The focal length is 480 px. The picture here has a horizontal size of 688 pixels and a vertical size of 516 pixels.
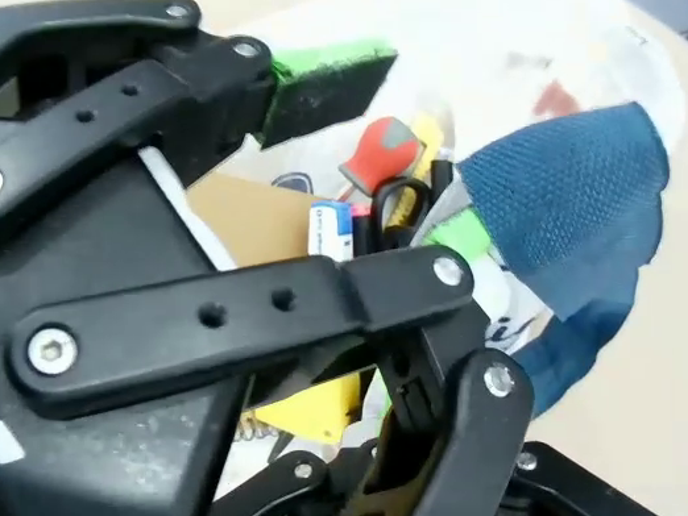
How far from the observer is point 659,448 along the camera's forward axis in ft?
0.965

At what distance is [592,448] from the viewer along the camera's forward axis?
0.297 metres

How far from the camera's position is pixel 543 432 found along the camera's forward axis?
0.294 metres

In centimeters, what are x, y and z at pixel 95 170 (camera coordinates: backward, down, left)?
(-6.6, -1.4, 3.8)

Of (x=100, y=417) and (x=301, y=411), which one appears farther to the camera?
(x=301, y=411)

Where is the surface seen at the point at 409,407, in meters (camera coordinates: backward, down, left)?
(-0.087, 0.028, -0.012)

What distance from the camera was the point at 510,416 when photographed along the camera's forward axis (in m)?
0.077

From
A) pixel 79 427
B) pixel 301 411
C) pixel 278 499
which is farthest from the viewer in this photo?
pixel 301 411

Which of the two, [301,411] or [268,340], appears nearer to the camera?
[268,340]

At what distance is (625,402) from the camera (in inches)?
11.70

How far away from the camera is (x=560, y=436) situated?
296 millimetres

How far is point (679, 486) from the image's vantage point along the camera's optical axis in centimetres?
29.1

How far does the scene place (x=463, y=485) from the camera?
66 mm

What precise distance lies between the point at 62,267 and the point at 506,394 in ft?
0.242

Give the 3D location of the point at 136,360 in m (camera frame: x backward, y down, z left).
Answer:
(-0.053, 0.012, 0.025)

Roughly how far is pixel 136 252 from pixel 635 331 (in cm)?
33.9

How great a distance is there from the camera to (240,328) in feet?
0.203

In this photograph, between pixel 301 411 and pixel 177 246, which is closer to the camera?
pixel 177 246

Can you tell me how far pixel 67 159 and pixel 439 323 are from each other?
0.068 m

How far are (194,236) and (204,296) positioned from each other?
13mm

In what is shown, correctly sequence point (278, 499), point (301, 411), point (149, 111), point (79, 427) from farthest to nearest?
point (301, 411) > point (278, 499) > point (149, 111) > point (79, 427)

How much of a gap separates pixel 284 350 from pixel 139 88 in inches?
2.02

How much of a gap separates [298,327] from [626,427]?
1.100 ft
